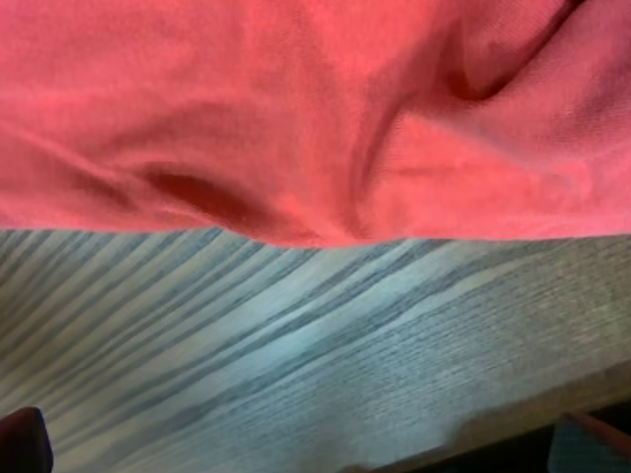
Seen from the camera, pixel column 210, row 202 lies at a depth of 0.189 metres.
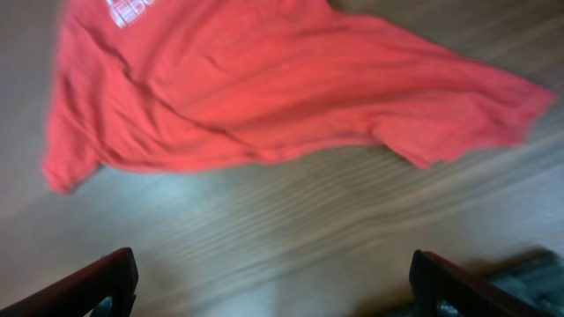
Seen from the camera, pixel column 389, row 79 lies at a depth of 0.338 metres.
